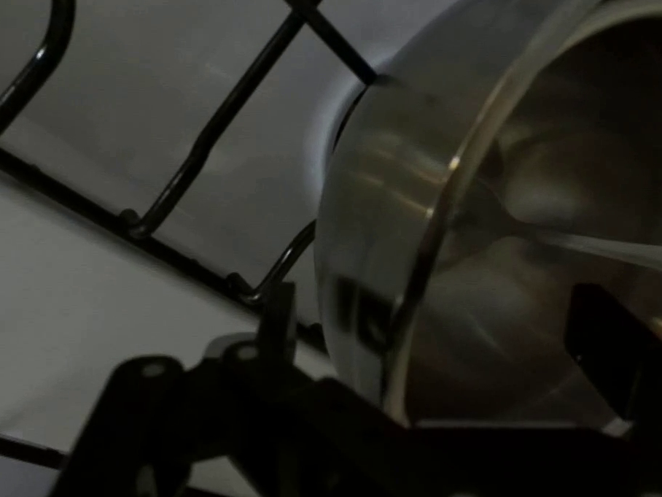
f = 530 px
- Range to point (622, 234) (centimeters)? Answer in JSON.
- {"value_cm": 22.7}
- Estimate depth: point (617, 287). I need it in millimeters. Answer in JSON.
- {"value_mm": 235}
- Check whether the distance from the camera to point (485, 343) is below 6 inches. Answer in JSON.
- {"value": false}
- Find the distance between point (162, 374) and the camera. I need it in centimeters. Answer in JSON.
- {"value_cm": 10.7}
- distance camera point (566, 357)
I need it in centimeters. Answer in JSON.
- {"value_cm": 23.6}
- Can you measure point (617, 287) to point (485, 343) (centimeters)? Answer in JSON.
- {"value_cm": 6.3}
